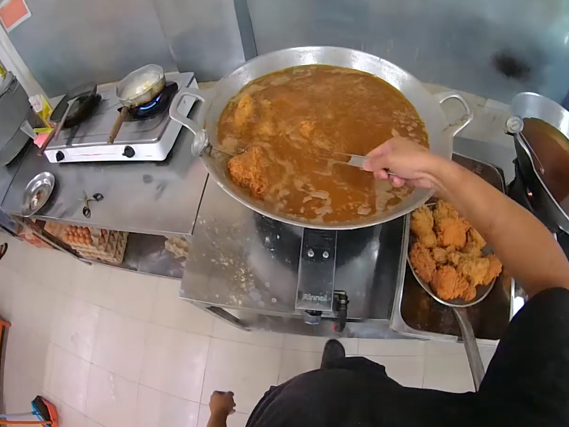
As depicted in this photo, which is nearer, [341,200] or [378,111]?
[341,200]

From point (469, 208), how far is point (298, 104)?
45.1cm

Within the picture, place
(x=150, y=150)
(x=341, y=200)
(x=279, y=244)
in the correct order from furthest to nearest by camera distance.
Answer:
(x=150, y=150) → (x=279, y=244) → (x=341, y=200)

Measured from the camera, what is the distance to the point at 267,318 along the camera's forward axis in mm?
1437

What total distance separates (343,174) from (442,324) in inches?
17.80

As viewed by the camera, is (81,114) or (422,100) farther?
(81,114)

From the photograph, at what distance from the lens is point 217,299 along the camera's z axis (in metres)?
0.691

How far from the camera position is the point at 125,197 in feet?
3.075

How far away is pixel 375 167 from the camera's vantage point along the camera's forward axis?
419 mm

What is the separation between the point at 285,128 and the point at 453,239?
48.7cm

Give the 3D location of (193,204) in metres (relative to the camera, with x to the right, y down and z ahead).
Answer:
(-0.337, -0.036, 1.021)

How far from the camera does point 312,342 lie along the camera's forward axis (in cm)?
137.0

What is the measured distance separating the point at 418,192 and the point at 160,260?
1373 mm

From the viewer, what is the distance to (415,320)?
0.629 meters

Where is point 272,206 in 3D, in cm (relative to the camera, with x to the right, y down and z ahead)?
(-2.2, -1.2, 52.3)

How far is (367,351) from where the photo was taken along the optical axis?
1.342 metres

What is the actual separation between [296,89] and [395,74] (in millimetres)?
266

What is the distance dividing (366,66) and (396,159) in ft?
1.462

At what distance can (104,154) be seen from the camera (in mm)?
884

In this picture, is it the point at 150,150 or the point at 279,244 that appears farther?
the point at 150,150

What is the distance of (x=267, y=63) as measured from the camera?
2.270 ft

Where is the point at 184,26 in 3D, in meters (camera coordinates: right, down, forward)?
(-0.374, -0.703, 0.861)

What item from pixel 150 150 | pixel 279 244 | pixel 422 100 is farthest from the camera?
pixel 150 150
